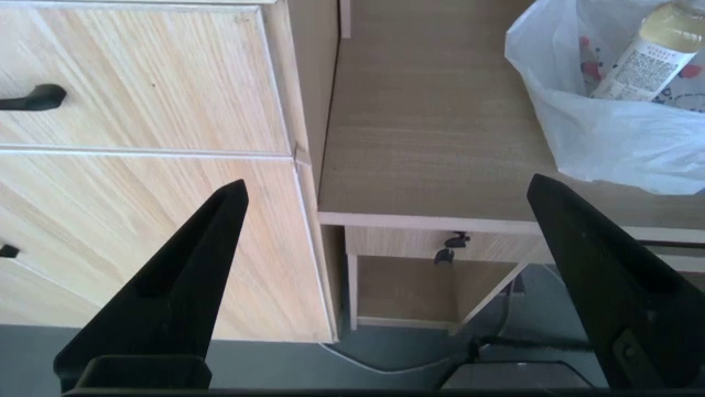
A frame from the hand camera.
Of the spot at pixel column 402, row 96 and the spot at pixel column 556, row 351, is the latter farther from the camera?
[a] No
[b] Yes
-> [b] Yes
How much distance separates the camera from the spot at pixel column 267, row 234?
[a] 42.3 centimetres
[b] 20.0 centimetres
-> [a] 42.3 centimetres
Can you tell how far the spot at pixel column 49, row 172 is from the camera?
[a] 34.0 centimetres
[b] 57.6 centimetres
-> [a] 34.0 centimetres
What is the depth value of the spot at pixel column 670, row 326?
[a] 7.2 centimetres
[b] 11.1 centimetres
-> [a] 7.2 centimetres
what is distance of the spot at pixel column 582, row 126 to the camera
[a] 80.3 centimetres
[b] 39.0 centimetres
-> [b] 39.0 centimetres
